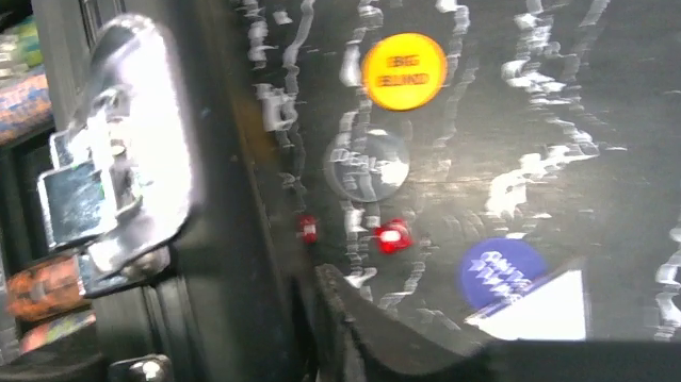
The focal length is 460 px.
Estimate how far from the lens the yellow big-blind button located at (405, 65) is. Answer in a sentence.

The z-distance from the camera to the yellow big-blind button located at (405, 65) is 293 mm.

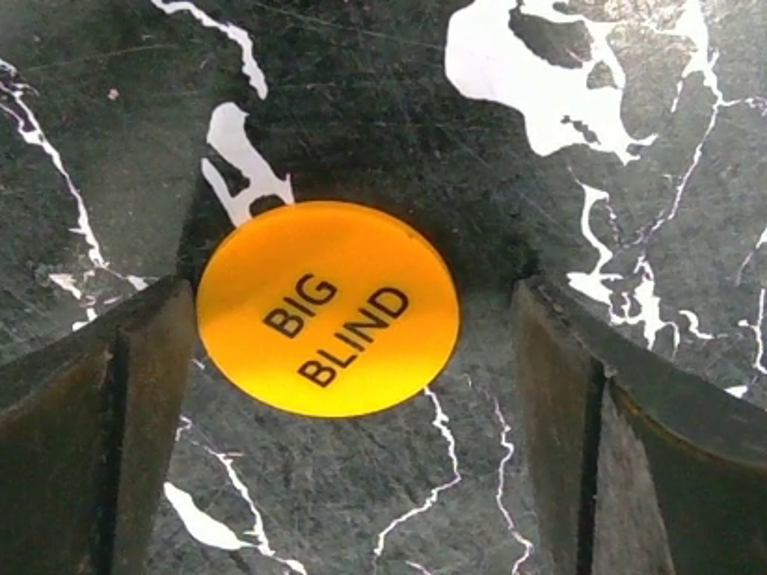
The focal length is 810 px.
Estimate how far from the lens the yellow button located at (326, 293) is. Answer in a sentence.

The z-distance from the camera to the yellow button located at (326, 293) is 144 mm.

